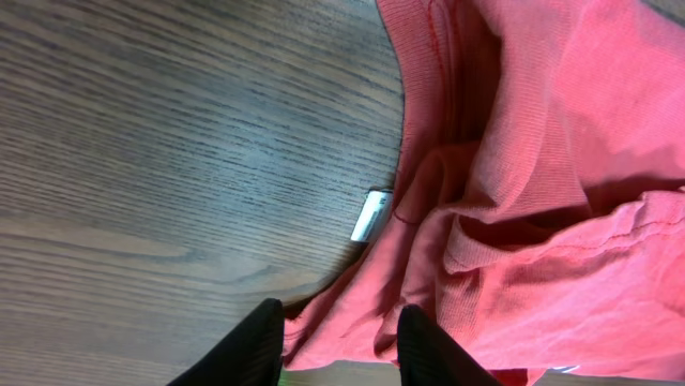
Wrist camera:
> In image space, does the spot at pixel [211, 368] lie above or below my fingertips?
Below.
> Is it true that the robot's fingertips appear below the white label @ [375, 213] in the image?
Yes.
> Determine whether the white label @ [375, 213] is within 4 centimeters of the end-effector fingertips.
No.
